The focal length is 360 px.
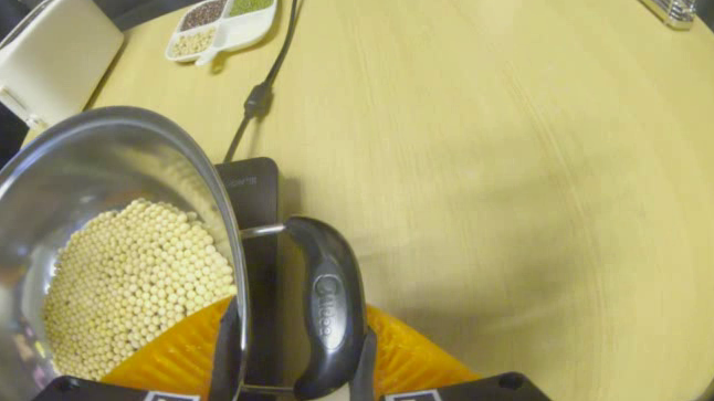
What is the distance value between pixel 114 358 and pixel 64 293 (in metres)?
0.072

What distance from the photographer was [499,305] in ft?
0.612

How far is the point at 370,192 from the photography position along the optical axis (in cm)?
23.4

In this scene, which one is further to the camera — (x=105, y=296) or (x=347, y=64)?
(x=347, y=64)

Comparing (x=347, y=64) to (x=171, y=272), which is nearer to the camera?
(x=171, y=272)

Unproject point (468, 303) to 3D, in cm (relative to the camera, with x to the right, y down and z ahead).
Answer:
(6.5, 6.7, 19.0)

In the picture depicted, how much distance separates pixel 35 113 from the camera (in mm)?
273

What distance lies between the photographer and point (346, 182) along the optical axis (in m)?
0.240

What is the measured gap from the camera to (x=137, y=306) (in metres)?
0.171

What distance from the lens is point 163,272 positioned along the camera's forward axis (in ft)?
0.587

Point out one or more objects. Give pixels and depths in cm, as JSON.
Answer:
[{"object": "pot", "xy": [73, 160], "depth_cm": 17.6}, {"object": "cooktop", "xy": [251, 188], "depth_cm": 20.1}]

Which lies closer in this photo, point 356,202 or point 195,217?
point 195,217

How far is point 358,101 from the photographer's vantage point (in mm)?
275

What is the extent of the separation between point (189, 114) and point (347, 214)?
19.7 centimetres

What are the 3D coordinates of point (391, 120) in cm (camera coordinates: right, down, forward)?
(2.7, -6.6, 26.1)

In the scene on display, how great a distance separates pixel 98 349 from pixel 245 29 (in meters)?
0.374

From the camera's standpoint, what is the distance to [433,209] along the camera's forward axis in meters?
0.222

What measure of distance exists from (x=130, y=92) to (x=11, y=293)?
29.6 centimetres
